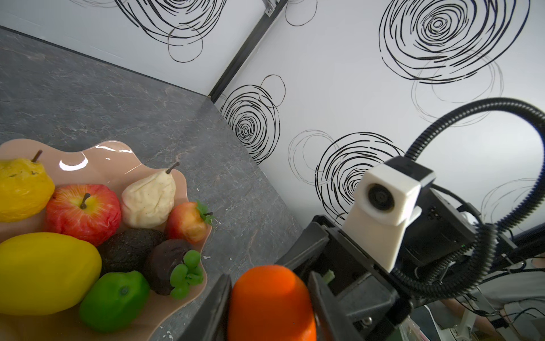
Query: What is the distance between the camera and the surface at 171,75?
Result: 26.2 inches
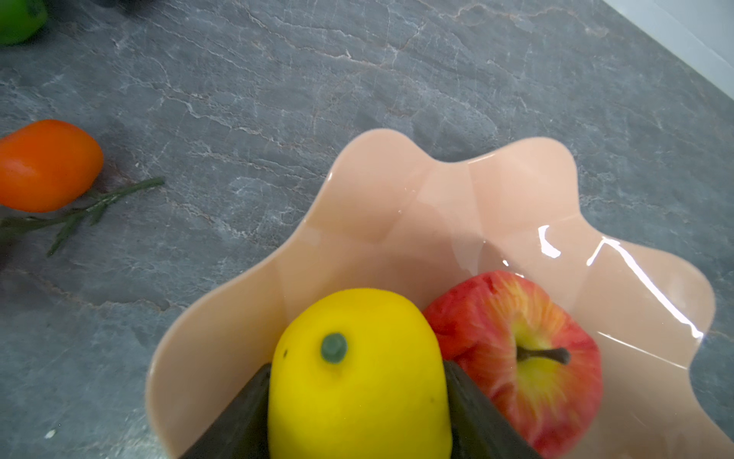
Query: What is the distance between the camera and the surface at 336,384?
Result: 2.5 inches
